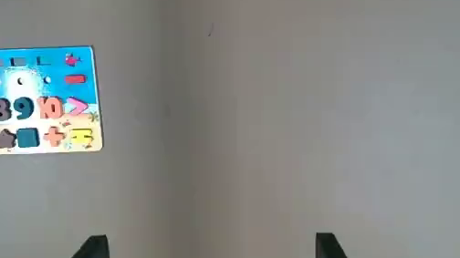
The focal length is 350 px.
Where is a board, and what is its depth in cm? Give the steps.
Pixel: (24, 100)
Edge pixels: (18, 49), (22, 153)
Apparent span = sqrt((22 - 18)**2 + (153 - 49)**2) = 104 px
Actual span ~ 17.9 cm
Distance from the camera = focal length * actual span / apparent span = 350 * 17.9 / 104 = 60.2 cm
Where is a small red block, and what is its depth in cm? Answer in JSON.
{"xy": [70, 78], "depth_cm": 59.1}
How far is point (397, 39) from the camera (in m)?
0.582
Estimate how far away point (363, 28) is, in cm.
57.9
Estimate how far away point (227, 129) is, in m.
0.609
